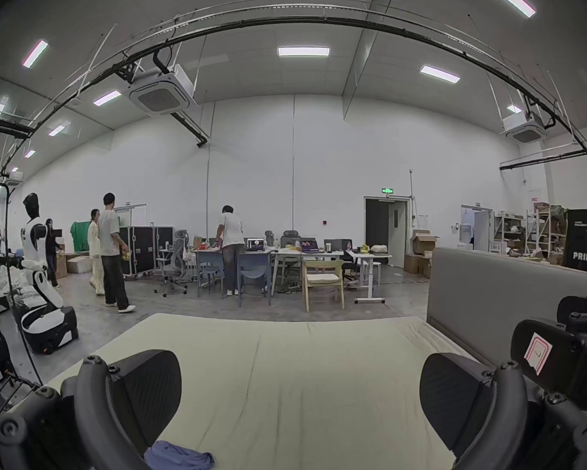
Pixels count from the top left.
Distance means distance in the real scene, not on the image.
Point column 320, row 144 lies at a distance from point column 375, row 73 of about 265 cm.
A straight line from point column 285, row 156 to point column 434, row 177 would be 480 cm long.
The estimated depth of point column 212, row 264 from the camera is 333 cm.
